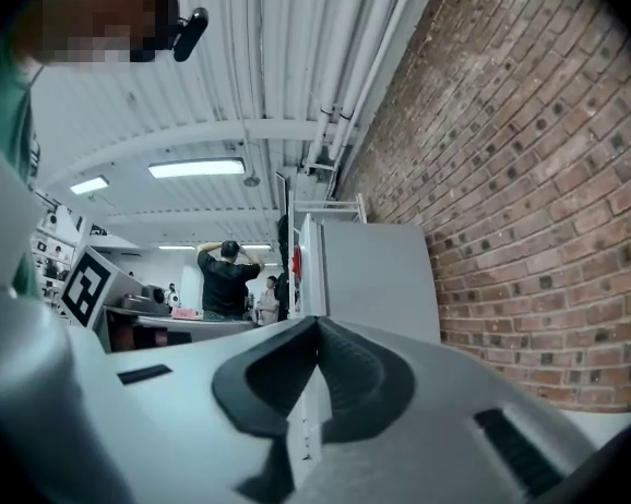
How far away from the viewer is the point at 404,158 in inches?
32.97

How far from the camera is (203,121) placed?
4.191 feet

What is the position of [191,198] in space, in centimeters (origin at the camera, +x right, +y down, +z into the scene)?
(-239.2, -99.9, 263.3)

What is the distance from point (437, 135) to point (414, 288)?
729 millimetres

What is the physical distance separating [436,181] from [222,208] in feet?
11.782

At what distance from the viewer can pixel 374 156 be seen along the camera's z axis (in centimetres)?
117.1

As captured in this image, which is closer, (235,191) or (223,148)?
(223,148)

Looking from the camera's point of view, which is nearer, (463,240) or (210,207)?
(463,240)

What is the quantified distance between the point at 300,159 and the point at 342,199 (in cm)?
79.5

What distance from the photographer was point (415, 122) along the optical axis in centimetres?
68.2

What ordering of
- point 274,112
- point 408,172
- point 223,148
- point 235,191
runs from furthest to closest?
point 235,191, point 223,148, point 274,112, point 408,172

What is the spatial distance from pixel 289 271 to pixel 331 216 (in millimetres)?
609

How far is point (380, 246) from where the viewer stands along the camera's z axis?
635 mm

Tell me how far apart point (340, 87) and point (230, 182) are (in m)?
2.152

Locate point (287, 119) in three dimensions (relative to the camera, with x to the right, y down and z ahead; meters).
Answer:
(-0.304, -1.411, 1.433)

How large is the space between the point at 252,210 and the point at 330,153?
2.270 meters

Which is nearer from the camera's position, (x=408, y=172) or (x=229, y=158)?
(x=408, y=172)

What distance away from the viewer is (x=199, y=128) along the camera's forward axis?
4.054ft

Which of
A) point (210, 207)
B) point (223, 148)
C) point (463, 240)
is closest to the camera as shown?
point (463, 240)

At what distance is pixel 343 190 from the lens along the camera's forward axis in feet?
6.506

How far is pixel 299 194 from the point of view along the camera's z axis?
226.4 cm

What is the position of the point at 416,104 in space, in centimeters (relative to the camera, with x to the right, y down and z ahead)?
(57.2, -82.1, 62.6)

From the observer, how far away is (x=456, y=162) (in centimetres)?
50.9
